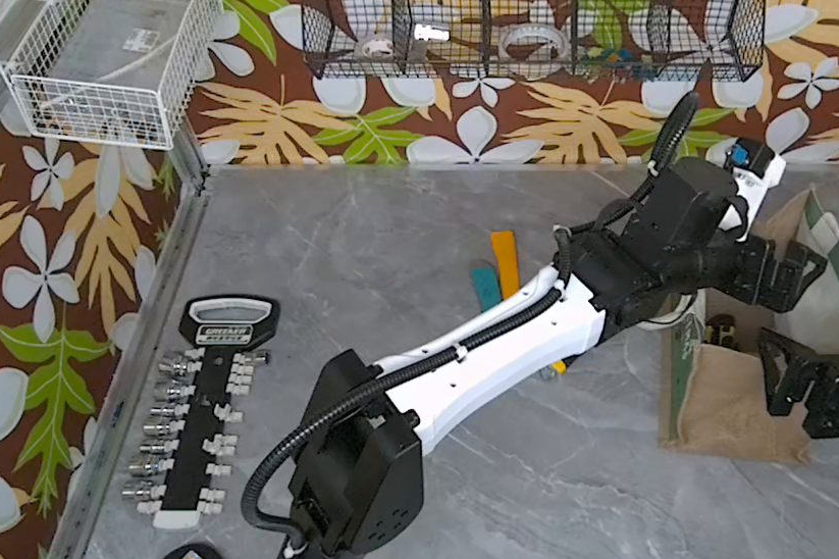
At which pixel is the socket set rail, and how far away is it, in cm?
(171, 477), 89.6 cm
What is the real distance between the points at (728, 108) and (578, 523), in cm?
67.6
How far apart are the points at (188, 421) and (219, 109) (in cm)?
49.4
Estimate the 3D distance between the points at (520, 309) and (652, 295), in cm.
11.8
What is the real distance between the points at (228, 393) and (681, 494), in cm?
58.2
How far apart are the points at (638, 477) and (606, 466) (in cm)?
4.1
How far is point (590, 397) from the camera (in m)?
0.98
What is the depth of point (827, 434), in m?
0.60
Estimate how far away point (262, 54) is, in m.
1.09
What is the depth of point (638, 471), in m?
0.92
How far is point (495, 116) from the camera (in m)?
1.19
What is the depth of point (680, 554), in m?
0.85
